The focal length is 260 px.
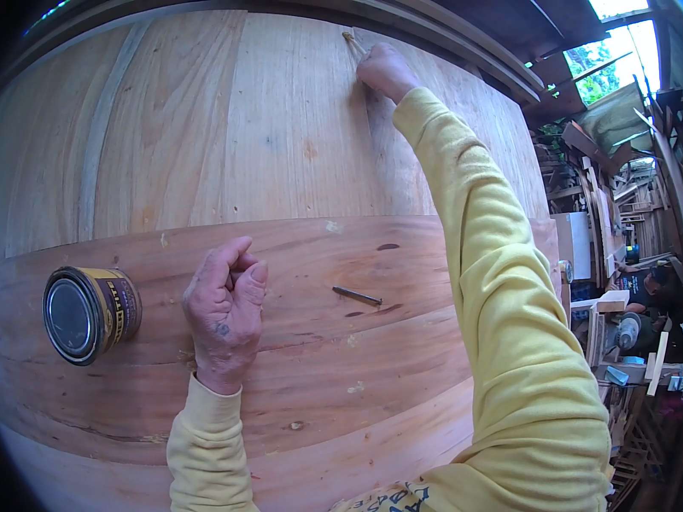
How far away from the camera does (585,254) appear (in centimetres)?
153.1

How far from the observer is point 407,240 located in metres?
0.384

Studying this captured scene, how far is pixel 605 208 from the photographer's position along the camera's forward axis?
1.294m

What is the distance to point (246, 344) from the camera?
216 mm

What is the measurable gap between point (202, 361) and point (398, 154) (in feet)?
1.276

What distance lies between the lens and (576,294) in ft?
5.871

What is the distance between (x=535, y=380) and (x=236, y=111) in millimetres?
430

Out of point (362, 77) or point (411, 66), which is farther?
point (411, 66)

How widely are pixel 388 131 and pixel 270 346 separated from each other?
1.189 feet

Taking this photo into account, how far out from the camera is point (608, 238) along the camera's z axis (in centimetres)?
126.7

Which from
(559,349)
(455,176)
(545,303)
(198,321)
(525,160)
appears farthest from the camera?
(525,160)

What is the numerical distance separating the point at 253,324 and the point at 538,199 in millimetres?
774

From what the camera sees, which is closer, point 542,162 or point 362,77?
point 362,77

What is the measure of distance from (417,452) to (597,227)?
2.181 metres

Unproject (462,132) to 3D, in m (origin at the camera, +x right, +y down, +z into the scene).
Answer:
(0.135, -0.143, 0.253)

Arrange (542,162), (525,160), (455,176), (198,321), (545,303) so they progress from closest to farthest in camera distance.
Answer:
(545,303)
(198,321)
(455,176)
(525,160)
(542,162)

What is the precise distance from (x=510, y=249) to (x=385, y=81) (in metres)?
0.269

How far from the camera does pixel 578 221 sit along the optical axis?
1.541 meters

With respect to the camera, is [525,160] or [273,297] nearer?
[273,297]

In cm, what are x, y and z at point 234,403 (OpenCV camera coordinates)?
(-11.4, 15.2, 22.5)

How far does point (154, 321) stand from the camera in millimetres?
241

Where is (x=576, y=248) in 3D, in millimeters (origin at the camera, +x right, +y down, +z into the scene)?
(2034, -70, 1597)

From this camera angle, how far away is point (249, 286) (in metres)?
0.228
